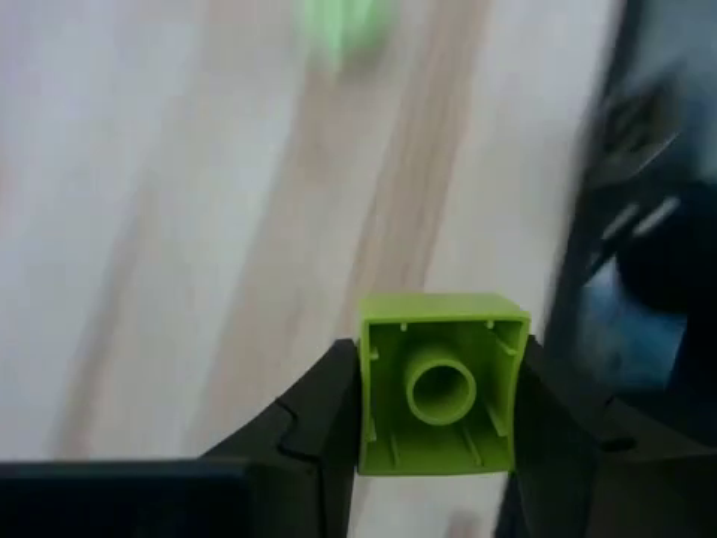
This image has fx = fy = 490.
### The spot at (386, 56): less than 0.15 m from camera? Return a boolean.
False

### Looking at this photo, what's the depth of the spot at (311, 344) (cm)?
20.4 cm

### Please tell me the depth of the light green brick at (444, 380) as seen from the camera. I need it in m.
0.099 m

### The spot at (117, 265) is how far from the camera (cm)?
19.0 cm

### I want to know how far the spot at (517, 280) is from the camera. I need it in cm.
22.6 cm

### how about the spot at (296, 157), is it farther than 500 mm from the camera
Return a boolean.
False

